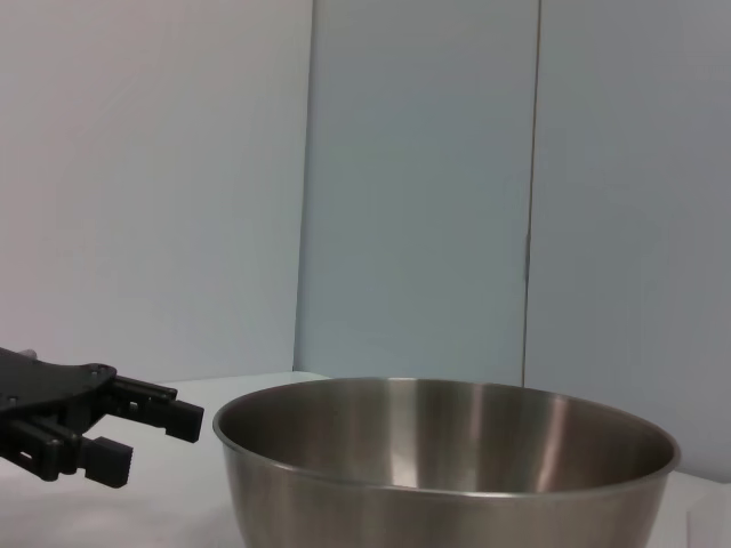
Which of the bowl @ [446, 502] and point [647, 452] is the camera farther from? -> point [647, 452]
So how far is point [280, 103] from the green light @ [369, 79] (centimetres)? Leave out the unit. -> not visible
